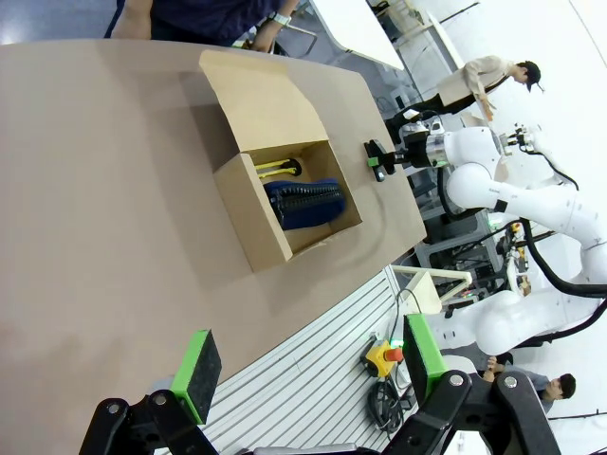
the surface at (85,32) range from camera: 1.20 metres
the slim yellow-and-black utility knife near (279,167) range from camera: 0.68 metres
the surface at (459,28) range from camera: 3.12 metres
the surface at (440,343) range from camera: 0.90 metres
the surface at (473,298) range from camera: 2.47 metres
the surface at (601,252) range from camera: 0.51 metres
